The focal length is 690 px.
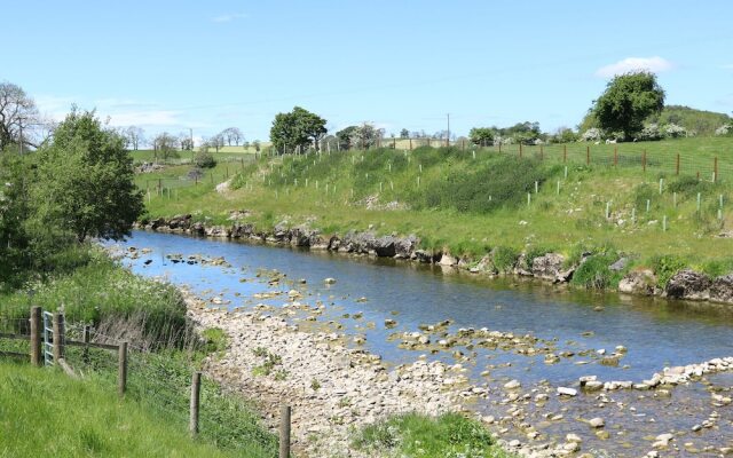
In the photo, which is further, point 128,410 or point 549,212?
point 549,212

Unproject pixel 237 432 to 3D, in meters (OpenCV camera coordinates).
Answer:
(-3.36, 5.30, 17.88)

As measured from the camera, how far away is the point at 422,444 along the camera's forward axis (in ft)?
58.6

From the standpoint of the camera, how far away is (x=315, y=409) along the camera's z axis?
2222 centimetres

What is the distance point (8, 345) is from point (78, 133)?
2777 cm

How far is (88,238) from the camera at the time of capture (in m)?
46.5

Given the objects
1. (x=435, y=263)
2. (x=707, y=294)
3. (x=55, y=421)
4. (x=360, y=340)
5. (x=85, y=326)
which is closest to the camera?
(x=55, y=421)

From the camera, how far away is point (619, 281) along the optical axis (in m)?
41.8

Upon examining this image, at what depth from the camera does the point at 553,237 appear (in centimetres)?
5056

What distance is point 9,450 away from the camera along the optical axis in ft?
35.7

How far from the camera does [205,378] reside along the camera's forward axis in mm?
23391

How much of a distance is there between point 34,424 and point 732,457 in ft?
54.5

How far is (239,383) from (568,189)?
43.7m

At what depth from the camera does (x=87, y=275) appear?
32.1 metres

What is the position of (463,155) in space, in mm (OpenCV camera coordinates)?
(11220, -8565, 79500)

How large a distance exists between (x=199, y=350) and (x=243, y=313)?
875cm

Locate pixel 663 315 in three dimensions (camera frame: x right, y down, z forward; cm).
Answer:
(1502, 437, 3466)

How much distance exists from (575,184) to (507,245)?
47.5 feet

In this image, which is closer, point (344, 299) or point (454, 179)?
point (344, 299)

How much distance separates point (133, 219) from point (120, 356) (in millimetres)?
34152

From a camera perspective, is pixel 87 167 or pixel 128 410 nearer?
pixel 128 410

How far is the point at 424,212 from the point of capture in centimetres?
7000

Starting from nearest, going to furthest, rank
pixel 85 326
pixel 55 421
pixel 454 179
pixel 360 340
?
pixel 55 421
pixel 85 326
pixel 360 340
pixel 454 179
